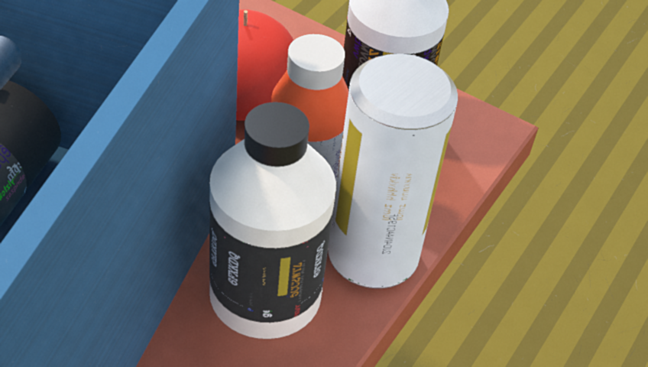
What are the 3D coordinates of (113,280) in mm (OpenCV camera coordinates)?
(-94, 43, 465)

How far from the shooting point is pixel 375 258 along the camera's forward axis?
1.840ft

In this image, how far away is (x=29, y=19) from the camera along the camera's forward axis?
0.565 meters

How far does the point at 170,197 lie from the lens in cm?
50.9

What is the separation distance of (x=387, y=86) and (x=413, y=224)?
0.274 feet

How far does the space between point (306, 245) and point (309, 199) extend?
0.086 ft

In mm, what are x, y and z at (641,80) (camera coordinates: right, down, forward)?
(509, -165, 1660)

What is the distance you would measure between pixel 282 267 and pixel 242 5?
29.2 centimetres

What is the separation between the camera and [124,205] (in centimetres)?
44.9

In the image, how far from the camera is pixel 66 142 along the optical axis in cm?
63.0

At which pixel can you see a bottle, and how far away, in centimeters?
(270, 225), 49.0 centimeters

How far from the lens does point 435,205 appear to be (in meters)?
0.632

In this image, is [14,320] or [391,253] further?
[391,253]

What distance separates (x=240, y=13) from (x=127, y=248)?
8.65 inches

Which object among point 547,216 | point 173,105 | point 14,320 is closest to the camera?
point 14,320

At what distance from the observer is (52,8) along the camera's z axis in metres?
0.553

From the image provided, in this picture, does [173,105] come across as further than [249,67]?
No

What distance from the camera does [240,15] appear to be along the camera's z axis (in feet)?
2.094
